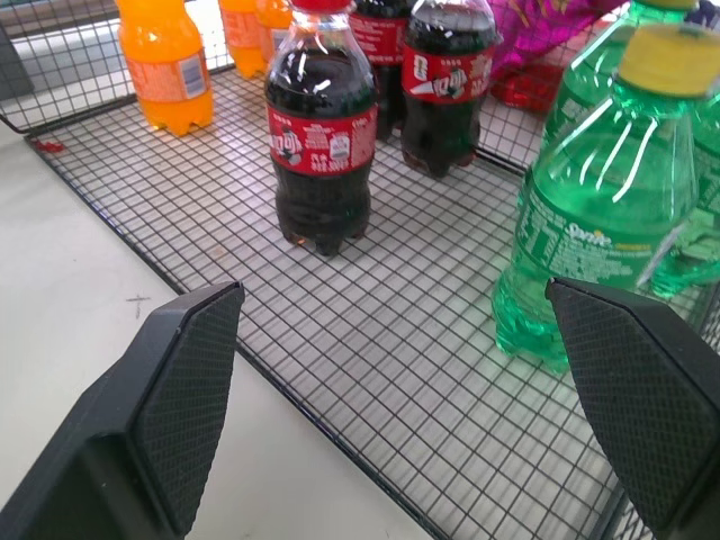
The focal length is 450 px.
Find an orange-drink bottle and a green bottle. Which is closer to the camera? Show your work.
Orange-drink bottle: pixel (241, 27), depth ~ 43.0 cm
Green bottle: pixel (611, 196), depth ~ 16.4 cm
Depths: 16.4 < 43.0
Answer: green bottle
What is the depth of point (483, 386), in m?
0.231
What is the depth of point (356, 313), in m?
0.261
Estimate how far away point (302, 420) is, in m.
0.216
